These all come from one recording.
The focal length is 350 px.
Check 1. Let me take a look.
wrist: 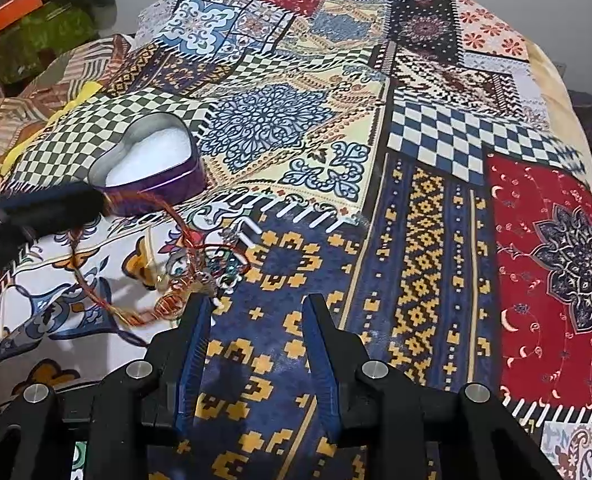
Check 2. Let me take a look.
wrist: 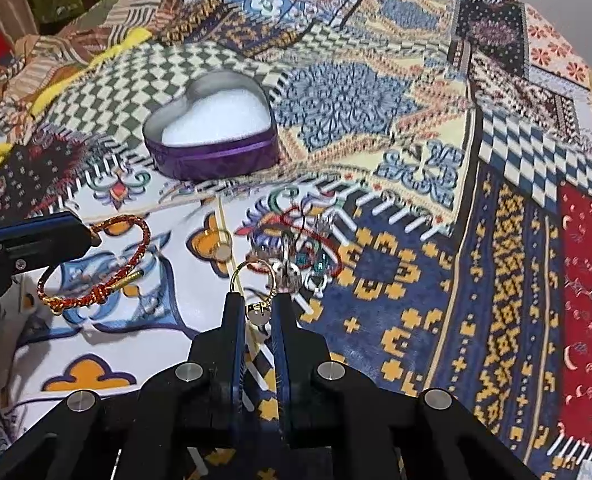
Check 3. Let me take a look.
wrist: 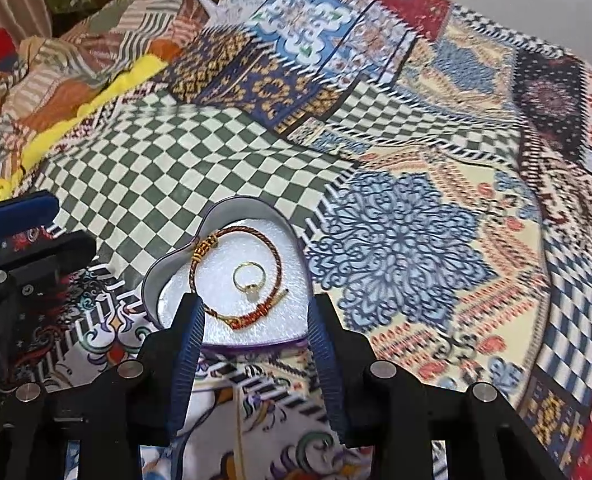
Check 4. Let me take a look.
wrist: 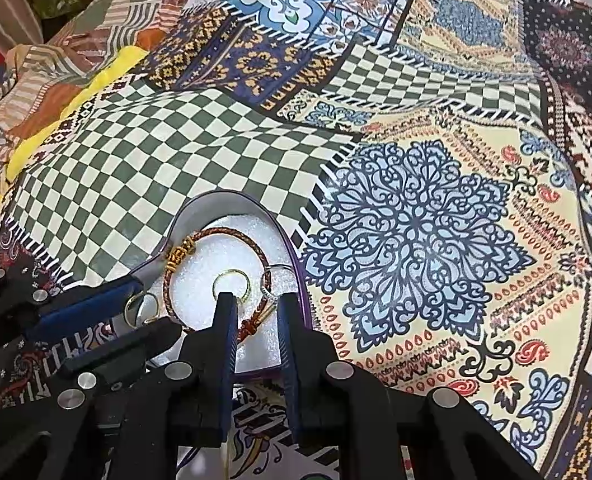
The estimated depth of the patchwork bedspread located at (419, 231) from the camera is 18.1 centimeters.
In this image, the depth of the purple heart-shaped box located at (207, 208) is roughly 17.7 centimeters.
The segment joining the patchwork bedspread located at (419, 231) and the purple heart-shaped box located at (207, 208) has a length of 11.5 centimeters.
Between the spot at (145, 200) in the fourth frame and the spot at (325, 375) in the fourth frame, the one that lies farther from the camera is the spot at (145, 200) in the fourth frame.
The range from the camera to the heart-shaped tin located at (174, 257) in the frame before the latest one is 20.0 centimeters.
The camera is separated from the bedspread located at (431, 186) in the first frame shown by 22.8 centimeters.
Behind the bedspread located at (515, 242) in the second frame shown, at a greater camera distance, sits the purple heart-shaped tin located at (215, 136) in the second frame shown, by 4.8 centimeters.
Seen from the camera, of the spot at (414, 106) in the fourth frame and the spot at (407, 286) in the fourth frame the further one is the spot at (414, 106) in the fourth frame.
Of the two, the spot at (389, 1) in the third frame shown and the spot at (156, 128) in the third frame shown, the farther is the spot at (389, 1) in the third frame shown.
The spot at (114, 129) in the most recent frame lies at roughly 23.4 centimeters from the camera.
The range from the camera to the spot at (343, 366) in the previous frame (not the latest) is 8.5 centimeters.
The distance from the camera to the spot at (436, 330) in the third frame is 18.5 centimeters.
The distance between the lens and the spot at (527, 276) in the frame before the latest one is 19.0 centimeters.
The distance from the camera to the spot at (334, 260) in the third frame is 22.6 centimeters.
